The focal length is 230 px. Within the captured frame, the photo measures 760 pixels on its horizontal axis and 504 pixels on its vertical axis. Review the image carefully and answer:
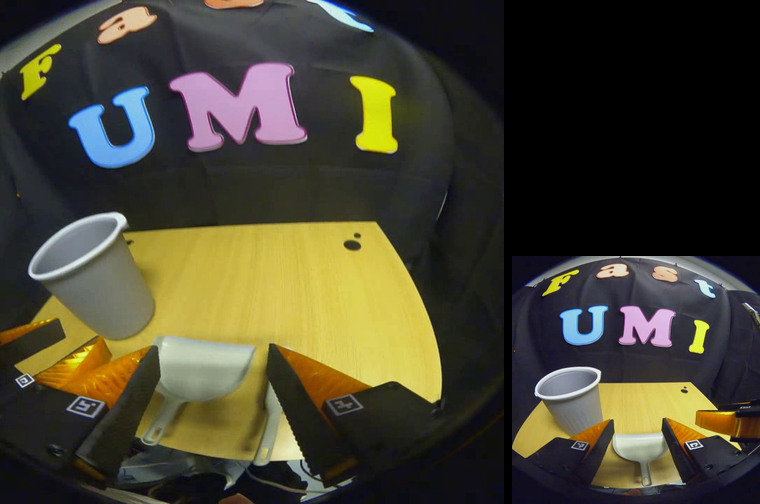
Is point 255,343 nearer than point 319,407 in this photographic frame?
No

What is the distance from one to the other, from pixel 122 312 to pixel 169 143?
521mm

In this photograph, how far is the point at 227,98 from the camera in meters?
0.459

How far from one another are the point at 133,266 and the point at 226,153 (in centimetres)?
43.7

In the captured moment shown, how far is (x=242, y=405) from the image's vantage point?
0.269 m

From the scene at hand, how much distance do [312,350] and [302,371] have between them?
0.955 feet

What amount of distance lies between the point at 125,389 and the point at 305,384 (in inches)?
3.41

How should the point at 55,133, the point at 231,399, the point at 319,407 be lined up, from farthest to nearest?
the point at 55,133
the point at 231,399
the point at 319,407

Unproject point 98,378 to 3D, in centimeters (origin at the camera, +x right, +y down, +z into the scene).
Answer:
(-7.3, 7.3, 7.7)

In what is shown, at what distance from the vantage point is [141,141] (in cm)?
52.7

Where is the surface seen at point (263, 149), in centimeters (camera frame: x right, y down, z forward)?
(4.4, -31.7, 56.7)

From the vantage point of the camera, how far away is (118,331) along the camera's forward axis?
347mm

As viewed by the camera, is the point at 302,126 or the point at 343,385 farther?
the point at 302,126

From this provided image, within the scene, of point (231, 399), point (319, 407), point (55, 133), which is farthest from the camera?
point (55, 133)

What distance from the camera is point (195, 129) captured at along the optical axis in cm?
51.9

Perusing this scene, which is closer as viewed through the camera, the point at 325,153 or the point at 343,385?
the point at 343,385

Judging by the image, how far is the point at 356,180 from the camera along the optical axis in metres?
0.609

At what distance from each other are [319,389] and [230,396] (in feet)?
0.897

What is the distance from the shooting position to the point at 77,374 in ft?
0.241

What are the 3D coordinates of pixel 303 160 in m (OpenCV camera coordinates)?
(0.156, -0.292, 0.582)

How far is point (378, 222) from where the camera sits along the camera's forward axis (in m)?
0.718

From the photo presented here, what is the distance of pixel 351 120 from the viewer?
1.556 feet

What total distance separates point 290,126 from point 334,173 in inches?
7.91
